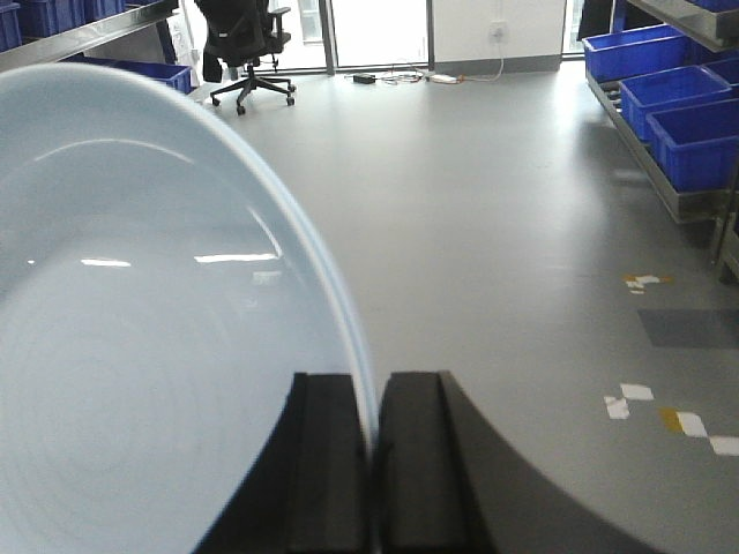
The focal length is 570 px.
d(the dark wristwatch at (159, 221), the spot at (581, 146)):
dark wristwatch not visible
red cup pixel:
not visible
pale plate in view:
1
